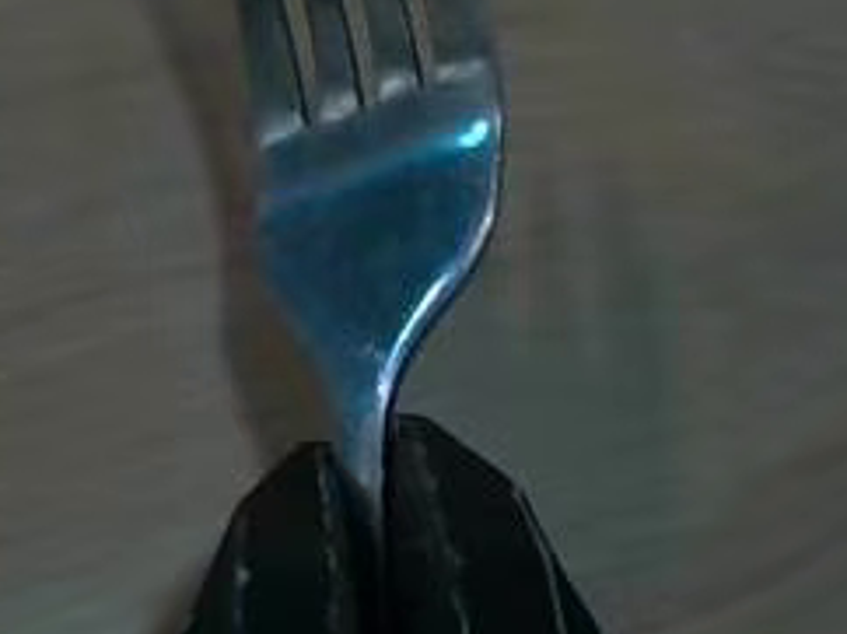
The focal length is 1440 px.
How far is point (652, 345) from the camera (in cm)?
13.6
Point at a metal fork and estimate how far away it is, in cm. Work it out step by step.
Pixel: (383, 162)
Edge pixels: (251, 108), (494, 73)
Span in pixels = √((494 − 251)² + (108 − 73)²) = 246 px
Real span ≈ 2.0 cm
Distance from the camera = focal length × real span ÷ span in pixels = 1440 × 2.0 ÷ 246 = 11.7 cm
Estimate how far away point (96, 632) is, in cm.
11.7
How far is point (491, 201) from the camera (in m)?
0.108
